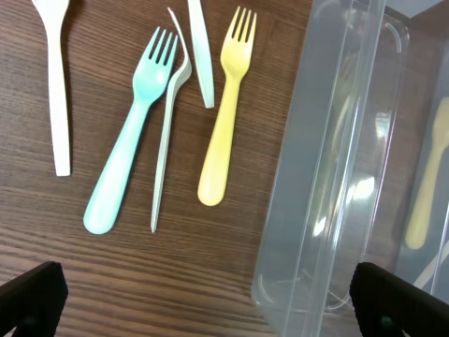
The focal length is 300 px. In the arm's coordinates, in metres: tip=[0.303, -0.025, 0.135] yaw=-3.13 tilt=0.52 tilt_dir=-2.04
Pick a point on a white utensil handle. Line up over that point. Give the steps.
White utensil handle: pixel (57, 95)
Where the gripper would land: (160, 212)
Error right in the image ≈ -0.074 m
Error up in the image ≈ 0.086 m
Image right, in the arm's axes = (cos(yaw), sin(yaw)) = (cos(-3.13), sin(-3.13)) = (-1.000, -0.012)
Image up, in the arm's axes = (-sin(yaw), cos(yaw)) = (0.012, -1.000)
Move = error right * image right + error up * image up = -0.074 * (-1.000, -0.012) + 0.086 * (0.012, -1.000) = (0.075, -0.085) m
Target = tip + move = (0.303, -0.025) + (0.075, -0.085) = (0.378, -0.110) m
Distance to move = sqrt(0.075^2 + (-0.085)^2) = 0.113 m
Lined up before moving (within 0.02 m)? 0.113 >= 0.02, so no
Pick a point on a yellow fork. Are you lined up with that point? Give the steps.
Yellow fork: pixel (236, 54)
Where the gripper would land: (160, 212)
Error right in the image ≈ 0.059 m
Error up in the image ≈ 0.128 m
Image right, in the arm's axes = (cos(yaw), sin(yaw)) = (cos(-3.13), sin(-3.13)) = (-1.000, -0.012)
Image up, in the arm's axes = (-sin(yaw), cos(yaw)) = (0.012, -1.000)
Move = error right * image right + error up * image up = 0.059 * (-1.000, -0.012) + 0.128 * (0.012, -1.000) = (-0.057, -0.129) m
Target = tip + move = (0.303, -0.025) + (-0.057, -0.129) = (0.246, -0.154) m
Distance to move = sqrt((-0.057)^2 + (-0.129)^2) = 0.141 m
Lined up (within 0.02 m)? 0.141 >= 0.02, so no
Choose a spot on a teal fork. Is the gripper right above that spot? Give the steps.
Teal fork: pixel (152, 70)
Where the gripper would land: (160, 212)
Error right in the image ≈ -0.008 m
Error up in the image ≈ 0.109 m
Image right, in the arm's axes = (cos(yaw), sin(yaw)) = (cos(-3.13), sin(-3.13)) = (-1.000, -0.012)
Image up, in the arm's axes = (-sin(yaw), cos(yaw)) = (0.012, -1.000)
Move = error right * image right + error up * image up = -0.008 * (-1.000, -0.012) + 0.109 * (0.012, -1.000) = (0.009, -0.109) m
Target = tip + move = (0.303, -0.025) + (0.009, -0.109) = (0.312, -0.134) m
Distance to move = sqrt(0.009^2 + (-0.109)^2) = 0.109 m
Lined up (within 0.02 m)? 0.109 >= 0.02, so no
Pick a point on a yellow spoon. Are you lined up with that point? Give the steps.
Yellow spoon: pixel (448, 117)
Where the gripper would land: (160, 212)
Error right in the image ≈ 0.291 m
Error up in the image ≈ 0.091 m
Image right, in the arm's axes = (cos(yaw), sin(yaw)) = (cos(-3.13), sin(-3.13)) = (-1.000, -0.012)
Image up, in the arm's axes = (-sin(yaw), cos(yaw)) = (0.012, -1.000)
Move = error right * image right + error up * image up = 0.291 * (-1.000, -0.012) + 0.091 * (0.012, -1.000) = (-0.290, -0.094) m
Target = tip + move = (0.303, -0.025) + (-0.290, -0.094) = (0.013, -0.119) m
Distance to move = sqrt((-0.290)^2 + (-0.094)^2) = 0.305 m
Lined up (within 0.02 m)? 0.305 >= 0.02, so no
